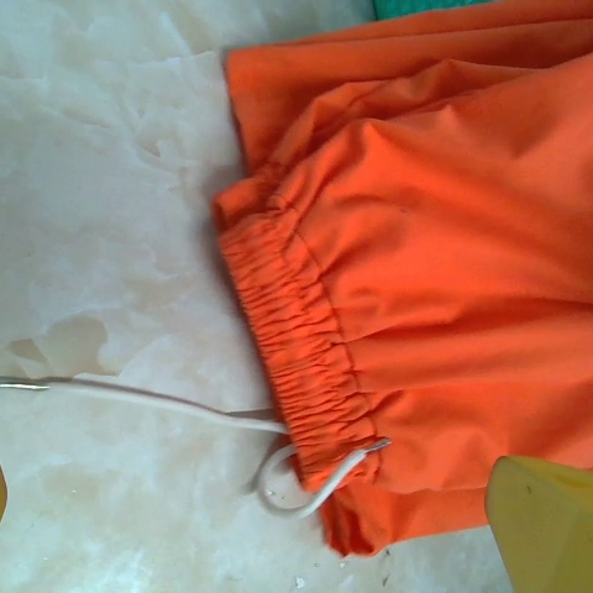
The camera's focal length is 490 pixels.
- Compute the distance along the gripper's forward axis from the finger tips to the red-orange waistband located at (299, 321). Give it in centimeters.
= 14.2
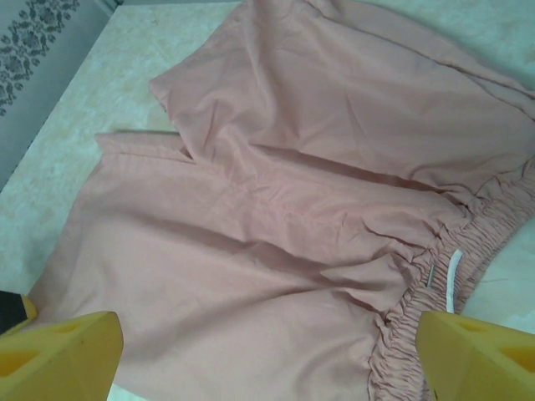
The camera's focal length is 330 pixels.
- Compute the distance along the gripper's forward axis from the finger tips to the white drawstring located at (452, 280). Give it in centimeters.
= 15.4
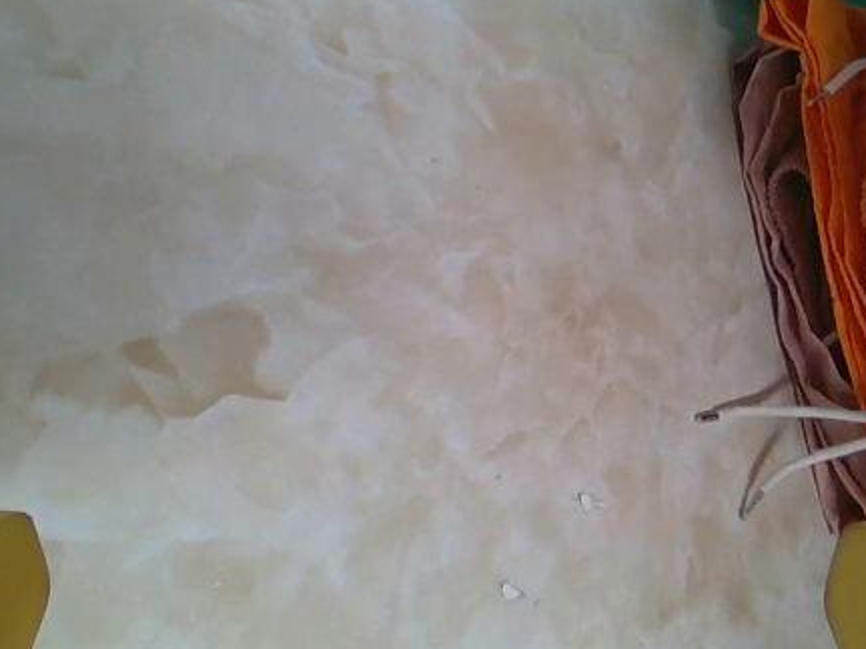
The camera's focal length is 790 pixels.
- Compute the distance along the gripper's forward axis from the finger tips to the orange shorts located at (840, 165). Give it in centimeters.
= 31.8
